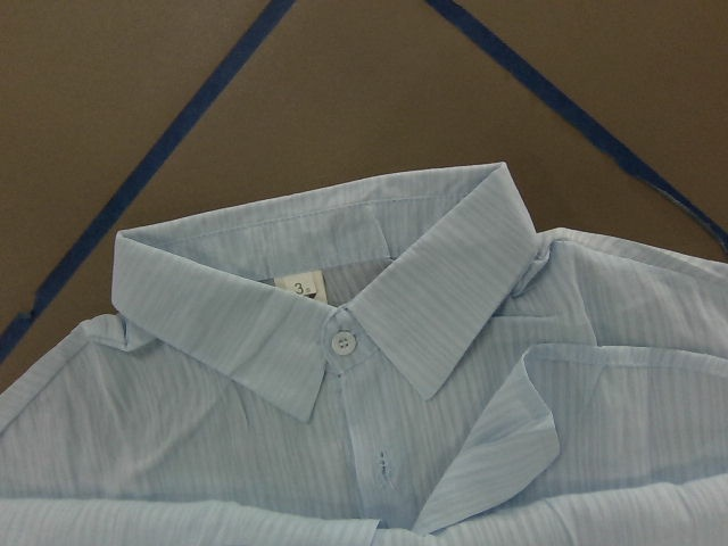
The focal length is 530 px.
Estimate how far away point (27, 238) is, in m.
0.280
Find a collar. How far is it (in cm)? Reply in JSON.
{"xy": [453, 226], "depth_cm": 26.4}
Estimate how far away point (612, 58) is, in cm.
26.3
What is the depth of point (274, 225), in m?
0.270
